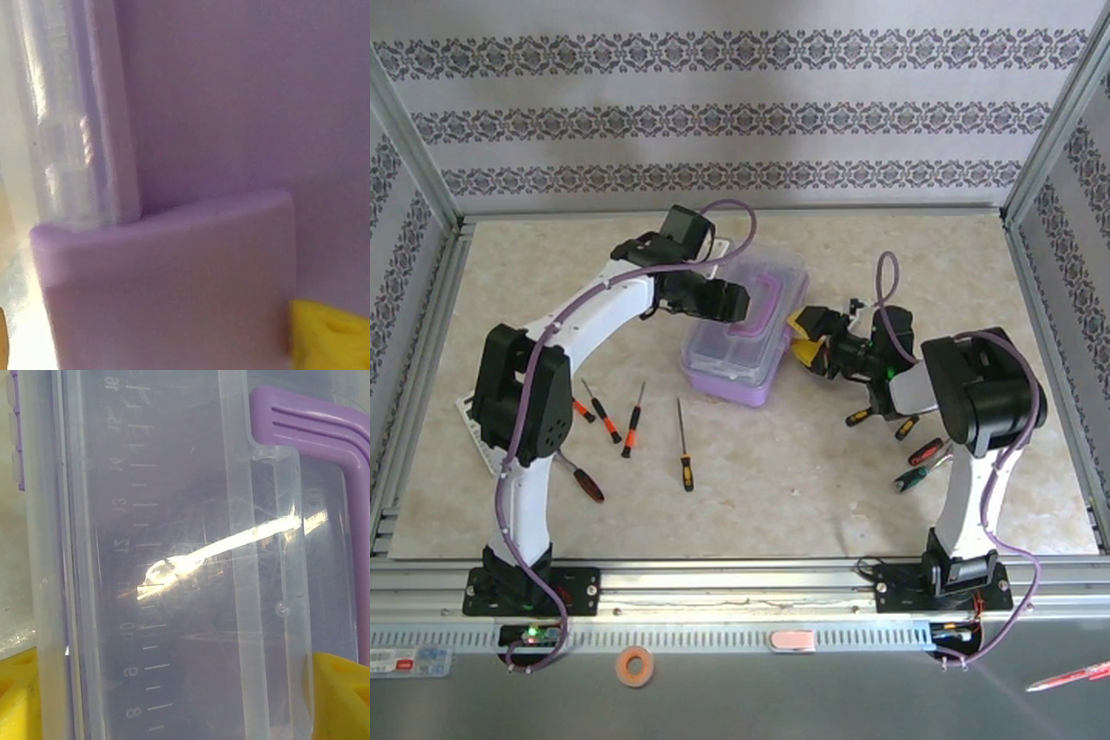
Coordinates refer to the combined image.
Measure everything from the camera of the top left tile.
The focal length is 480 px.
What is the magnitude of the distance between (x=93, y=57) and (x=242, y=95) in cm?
2.9

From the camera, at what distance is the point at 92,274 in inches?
3.21

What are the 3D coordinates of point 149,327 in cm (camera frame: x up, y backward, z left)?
(-2.5, -8.6, 0.7)

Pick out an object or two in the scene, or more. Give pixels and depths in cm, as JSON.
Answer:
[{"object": "purple latch", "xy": [163, 320], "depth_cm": 8.7}]

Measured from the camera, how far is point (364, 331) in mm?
82

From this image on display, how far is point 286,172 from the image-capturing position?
9.6 centimetres

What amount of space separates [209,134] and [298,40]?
0.024 metres

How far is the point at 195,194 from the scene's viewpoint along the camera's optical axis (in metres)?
0.090

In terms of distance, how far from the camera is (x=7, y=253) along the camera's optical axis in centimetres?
10.1

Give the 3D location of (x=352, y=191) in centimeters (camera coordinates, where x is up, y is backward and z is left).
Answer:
(-0.1, -10.2, -3.4)

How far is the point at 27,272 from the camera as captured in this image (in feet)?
0.327

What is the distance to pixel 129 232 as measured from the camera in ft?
0.271

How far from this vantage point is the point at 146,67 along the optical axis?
0.082m

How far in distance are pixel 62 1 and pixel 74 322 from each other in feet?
0.180
